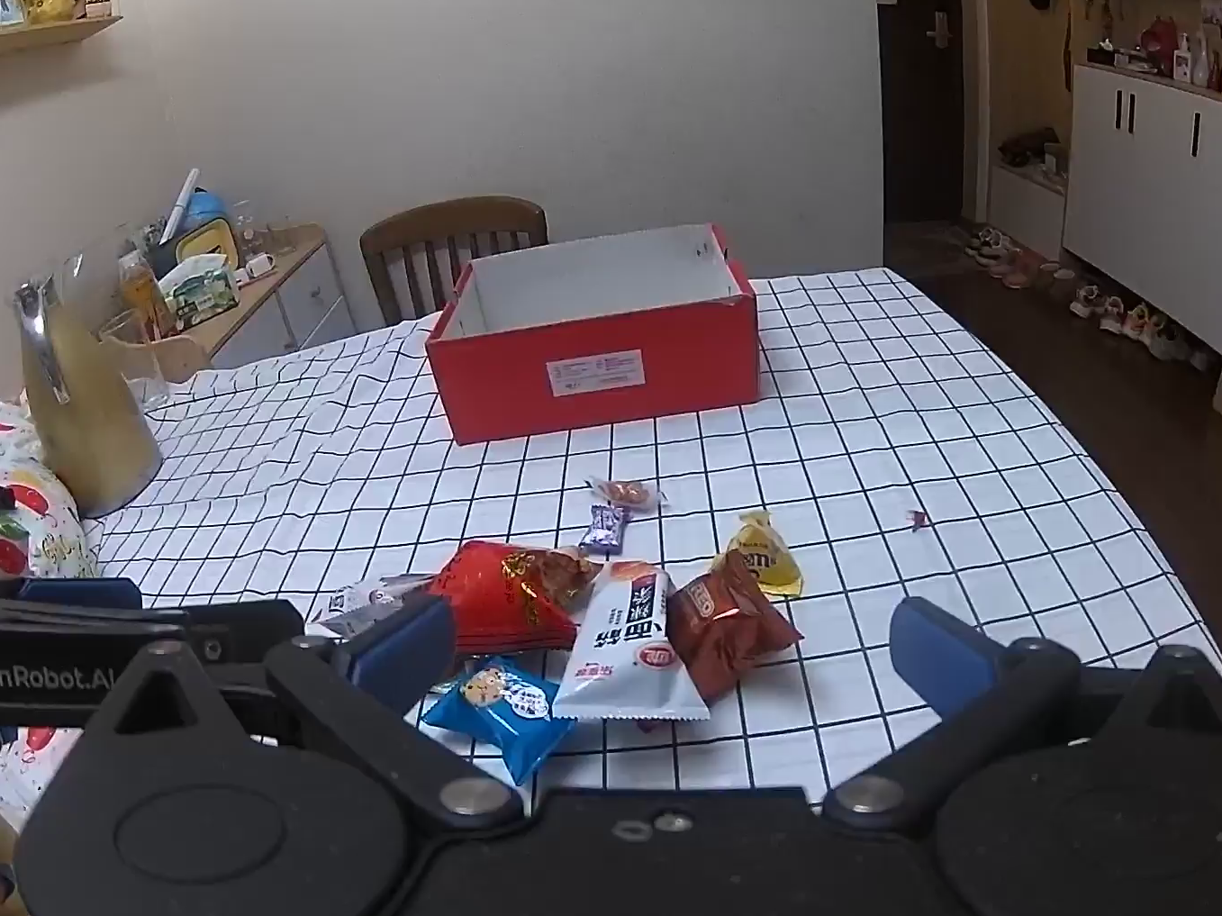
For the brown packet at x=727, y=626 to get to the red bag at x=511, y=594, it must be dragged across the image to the left.
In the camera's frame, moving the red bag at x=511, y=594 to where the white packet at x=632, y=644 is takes 6.9 cm right, 1.4 cm down and 4.2 cm back.
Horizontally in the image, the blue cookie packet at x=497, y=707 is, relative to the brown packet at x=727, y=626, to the left.
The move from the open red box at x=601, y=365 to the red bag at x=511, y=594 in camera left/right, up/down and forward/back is 2.7 cm left, 14.8 cm down and 20.2 cm back.
